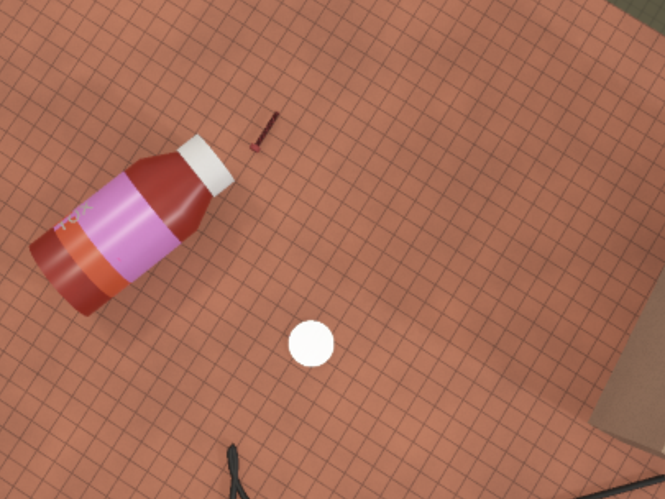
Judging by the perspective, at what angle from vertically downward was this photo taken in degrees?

6

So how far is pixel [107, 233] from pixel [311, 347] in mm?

120

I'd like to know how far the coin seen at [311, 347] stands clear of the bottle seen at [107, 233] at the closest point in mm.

71

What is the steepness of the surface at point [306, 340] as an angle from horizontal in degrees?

0

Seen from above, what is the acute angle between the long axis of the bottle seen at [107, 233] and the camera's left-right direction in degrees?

39

